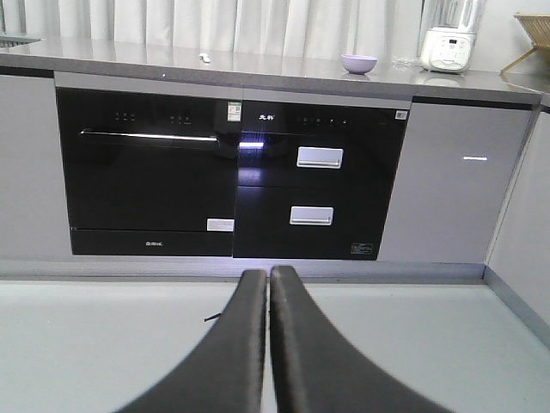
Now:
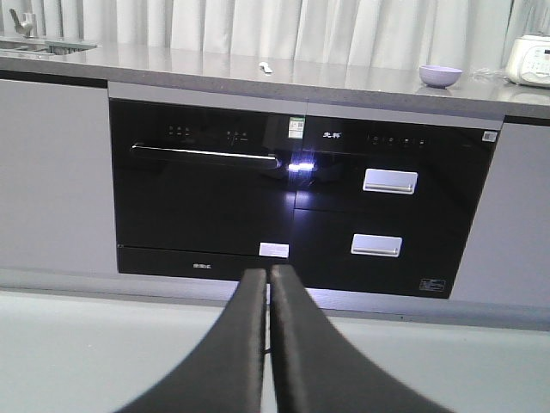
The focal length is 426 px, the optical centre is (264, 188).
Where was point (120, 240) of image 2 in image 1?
[73, 223]
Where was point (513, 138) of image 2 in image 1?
[421, 115]
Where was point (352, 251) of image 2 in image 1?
[291, 222]
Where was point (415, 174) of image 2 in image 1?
[341, 150]
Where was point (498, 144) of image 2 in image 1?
[409, 121]
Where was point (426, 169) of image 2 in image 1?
[352, 145]
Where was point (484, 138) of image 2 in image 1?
[396, 117]
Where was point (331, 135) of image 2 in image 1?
[266, 117]
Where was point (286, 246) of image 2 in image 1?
[232, 221]
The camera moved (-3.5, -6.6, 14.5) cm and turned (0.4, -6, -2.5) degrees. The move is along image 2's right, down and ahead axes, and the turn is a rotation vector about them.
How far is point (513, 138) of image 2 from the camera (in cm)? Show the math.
Match in image 1: (421, 115)
Lens distortion: small
Without the rotation = (421, 115) rotated by (-0.4, 6, 2.5) degrees = (477, 123)
Disparity in x = 477 − 513 = -36 px
Pixels from centre = 477 − 264 = 213 px
Depth = (focal length × move right − pixels from centre × move ahead) ÷ disparity = (426 × (-3.5) − 213 × 14.5) ÷ (-36) = (-1491 − 3088.5) ÷ (-36) = -4579.5 ÷ (-36) = 127.2 cm
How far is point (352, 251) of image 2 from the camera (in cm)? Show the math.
Match in image 1: (291, 222)
Lens distortion: small
Without the rotation = (291, 222) rotated by (-0.4, 6, 2.5) degrees = (335, 228)
Disparity in y = 228 − 251 = -23 px
Pixels from centre = 228 − 188 = 40 px
Depth = (focal length × move down − pixels from centre × move ahead) ÷ disparity = (426 × (-6.6) − 40 × 14.5) ÷ (-23) = (-2811.6 − 580) ÷ (-23) = -3391.6 ÷ (-23) = 147.5 cm
